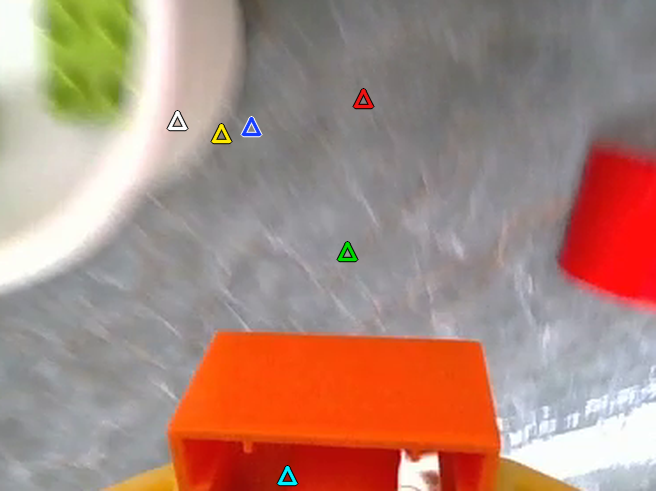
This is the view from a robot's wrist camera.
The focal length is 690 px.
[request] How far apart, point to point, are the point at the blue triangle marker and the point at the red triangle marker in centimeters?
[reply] 3.1 cm
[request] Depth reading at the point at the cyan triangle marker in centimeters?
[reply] 8.0 cm
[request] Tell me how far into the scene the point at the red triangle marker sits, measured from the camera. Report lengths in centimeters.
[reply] 17.3 cm
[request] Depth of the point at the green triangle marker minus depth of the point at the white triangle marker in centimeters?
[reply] 5.7 cm
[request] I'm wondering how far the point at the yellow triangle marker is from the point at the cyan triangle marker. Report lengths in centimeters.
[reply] 12.1 cm
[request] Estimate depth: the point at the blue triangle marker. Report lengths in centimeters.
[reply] 18.2 cm
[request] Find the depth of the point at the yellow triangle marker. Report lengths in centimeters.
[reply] 18.4 cm
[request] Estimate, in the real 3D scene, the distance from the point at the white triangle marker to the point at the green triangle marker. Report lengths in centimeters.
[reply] 7.0 cm
